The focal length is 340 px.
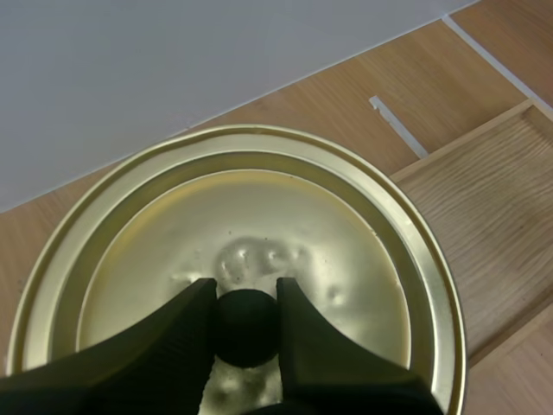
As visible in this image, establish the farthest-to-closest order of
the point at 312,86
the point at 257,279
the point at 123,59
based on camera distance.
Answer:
the point at 312,86 > the point at 123,59 > the point at 257,279

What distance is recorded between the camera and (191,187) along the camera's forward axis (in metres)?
0.150

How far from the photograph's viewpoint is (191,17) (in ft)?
1.022

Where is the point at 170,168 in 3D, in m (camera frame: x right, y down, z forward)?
(-0.048, -0.017, 0.145)

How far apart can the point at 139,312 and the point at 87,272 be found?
1.06 inches

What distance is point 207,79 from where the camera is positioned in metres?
0.331

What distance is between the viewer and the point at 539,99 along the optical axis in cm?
37.6

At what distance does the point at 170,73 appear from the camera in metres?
0.322

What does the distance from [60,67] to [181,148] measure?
0.242 m

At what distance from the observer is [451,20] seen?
422 millimetres

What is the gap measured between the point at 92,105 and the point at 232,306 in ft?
0.939

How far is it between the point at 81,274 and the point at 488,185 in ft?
1.103

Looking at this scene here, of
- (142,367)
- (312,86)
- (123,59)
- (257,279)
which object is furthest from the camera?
(312,86)

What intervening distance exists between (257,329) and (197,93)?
0.278 metres

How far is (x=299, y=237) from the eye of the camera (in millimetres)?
151

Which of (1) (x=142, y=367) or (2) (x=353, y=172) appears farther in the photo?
(2) (x=353, y=172)

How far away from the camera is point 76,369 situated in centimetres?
6.1

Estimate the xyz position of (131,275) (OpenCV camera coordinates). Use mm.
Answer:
(-64, 29, 141)

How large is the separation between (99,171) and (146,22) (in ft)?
0.474

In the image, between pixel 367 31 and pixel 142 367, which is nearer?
pixel 142 367

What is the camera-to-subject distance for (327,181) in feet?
0.498

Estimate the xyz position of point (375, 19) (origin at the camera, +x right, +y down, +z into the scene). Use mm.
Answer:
(103, -208, 371)

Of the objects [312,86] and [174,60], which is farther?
[312,86]
